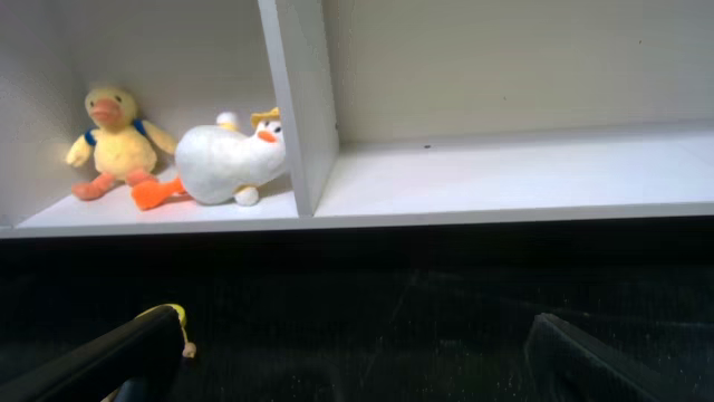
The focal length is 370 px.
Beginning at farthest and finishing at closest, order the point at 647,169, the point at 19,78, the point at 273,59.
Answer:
1. the point at 19,78
2. the point at 647,169
3. the point at 273,59

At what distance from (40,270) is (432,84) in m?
0.554

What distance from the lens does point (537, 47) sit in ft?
1.323

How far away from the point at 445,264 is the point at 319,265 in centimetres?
13.8

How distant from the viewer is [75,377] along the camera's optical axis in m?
0.064

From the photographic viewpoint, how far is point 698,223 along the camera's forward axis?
1.241 feet

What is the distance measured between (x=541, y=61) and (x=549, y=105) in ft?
0.170

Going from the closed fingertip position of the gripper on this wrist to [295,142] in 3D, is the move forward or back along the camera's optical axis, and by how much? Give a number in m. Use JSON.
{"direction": "forward", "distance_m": 0.203}

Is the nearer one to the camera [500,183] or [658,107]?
[500,183]

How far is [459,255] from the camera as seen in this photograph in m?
0.396

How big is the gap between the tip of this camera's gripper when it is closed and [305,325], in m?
0.253

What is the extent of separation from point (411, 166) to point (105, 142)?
34.6 cm

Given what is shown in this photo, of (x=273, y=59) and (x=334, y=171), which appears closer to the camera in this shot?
(x=273, y=59)

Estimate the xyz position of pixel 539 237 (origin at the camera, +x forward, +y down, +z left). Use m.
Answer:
(0.395, 0.035, -0.200)

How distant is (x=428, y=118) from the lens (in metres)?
0.450

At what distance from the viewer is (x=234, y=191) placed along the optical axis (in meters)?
0.354

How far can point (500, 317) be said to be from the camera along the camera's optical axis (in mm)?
316

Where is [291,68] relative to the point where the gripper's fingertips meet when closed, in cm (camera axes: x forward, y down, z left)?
(19.3, -14.0, 5.1)

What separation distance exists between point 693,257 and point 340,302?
1.123 feet

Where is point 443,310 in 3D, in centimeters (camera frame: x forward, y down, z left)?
(33.1, 9.6, -8.0)

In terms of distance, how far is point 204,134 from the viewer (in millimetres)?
346

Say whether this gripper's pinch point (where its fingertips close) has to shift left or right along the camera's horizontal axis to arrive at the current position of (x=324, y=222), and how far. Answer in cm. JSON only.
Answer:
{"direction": "left", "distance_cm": 2.8}

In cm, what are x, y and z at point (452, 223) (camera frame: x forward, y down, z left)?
(31.1, 1.6, -8.3)

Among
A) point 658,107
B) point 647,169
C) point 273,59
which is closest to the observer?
point 273,59

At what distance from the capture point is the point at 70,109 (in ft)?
1.414

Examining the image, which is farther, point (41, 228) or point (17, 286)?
point (17, 286)

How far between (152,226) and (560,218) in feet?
1.189
